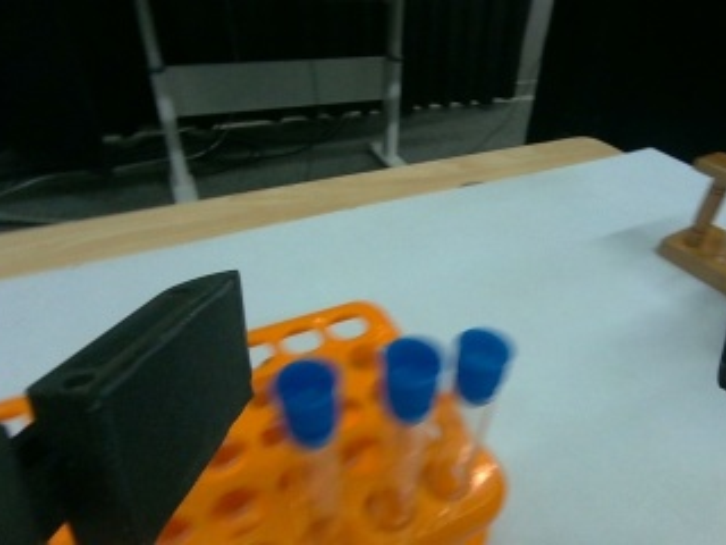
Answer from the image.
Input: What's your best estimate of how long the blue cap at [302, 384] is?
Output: 2.0 centimetres
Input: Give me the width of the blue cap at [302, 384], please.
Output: 1.2 centimetres
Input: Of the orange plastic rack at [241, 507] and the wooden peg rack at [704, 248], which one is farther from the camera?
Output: The wooden peg rack
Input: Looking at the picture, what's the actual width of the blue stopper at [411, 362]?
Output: 1.2 centimetres
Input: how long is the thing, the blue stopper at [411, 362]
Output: 2.2 centimetres
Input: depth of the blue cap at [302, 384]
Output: 12.1 centimetres
